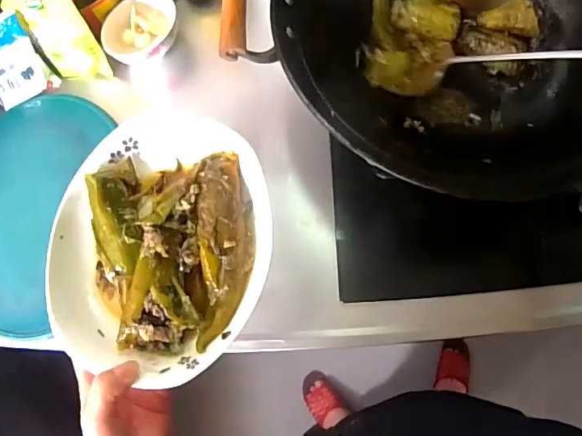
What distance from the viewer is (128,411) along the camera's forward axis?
1.156 feet

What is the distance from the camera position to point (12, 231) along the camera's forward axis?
61.8cm

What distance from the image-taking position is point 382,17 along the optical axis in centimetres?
53.2

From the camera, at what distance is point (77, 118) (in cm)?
67.2

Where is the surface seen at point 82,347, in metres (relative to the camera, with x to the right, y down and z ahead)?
(-0.159, 0.097, 0.344)

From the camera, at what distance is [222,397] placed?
1.275 meters

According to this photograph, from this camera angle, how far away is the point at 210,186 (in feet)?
1.220

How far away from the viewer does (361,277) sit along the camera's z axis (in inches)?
22.31

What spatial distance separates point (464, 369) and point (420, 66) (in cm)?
94.7

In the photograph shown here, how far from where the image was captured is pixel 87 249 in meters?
0.387

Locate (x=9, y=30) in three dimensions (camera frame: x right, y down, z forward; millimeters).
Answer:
(-403, -265, 587)

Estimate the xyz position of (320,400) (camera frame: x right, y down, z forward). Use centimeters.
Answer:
(7.5, 48.0, 124.9)

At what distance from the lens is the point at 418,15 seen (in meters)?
0.513
